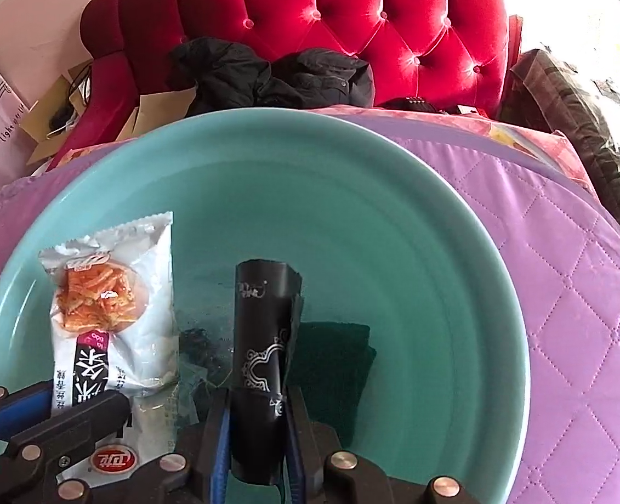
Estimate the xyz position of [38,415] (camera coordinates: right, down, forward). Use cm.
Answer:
(-10.6, 6.1, 8.8)

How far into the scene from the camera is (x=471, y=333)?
0.114 metres

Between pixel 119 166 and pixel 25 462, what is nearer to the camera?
pixel 25 462

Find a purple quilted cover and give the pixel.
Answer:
(581, 314)

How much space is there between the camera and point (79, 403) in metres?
0.093

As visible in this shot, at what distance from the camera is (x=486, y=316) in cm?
11.0

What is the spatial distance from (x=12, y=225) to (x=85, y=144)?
0.542 m

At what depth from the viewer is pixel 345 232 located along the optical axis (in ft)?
0.595

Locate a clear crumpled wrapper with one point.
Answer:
(203, 358)

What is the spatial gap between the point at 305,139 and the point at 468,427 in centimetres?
14.9

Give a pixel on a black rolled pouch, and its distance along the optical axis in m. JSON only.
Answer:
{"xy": [263, 314], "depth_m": 0.106}

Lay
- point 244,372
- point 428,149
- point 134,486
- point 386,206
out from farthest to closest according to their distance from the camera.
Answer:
point 428,149, point 386,206, point 244,372, point 134,486

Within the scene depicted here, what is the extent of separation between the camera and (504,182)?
25.1cm

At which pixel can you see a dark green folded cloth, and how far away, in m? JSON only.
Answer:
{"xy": [335, 369], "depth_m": 0.175}

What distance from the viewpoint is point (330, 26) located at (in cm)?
76.2

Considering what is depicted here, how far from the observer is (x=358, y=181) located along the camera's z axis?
16.0 centimetres

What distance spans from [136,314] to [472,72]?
1035 mm

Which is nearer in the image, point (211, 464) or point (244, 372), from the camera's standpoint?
point (211, 464)

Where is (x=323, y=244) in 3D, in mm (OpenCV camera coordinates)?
(8, -5, 197)

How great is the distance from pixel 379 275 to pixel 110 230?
132 mm

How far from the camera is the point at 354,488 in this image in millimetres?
63
